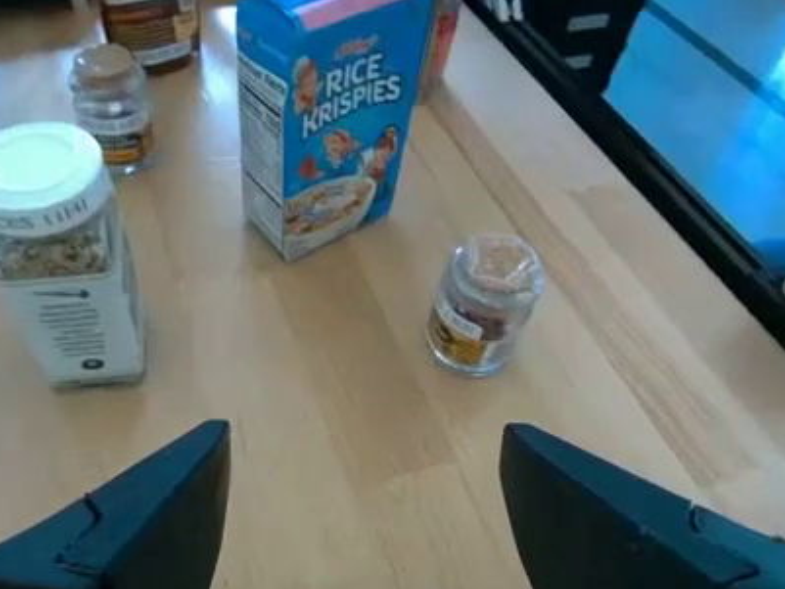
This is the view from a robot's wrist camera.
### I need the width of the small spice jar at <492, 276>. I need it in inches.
1.5

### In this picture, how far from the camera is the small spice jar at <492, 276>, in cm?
25.5

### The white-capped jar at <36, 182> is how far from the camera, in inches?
7.8

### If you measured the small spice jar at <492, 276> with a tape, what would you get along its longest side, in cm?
6.4

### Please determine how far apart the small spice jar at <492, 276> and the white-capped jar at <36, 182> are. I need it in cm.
17.1

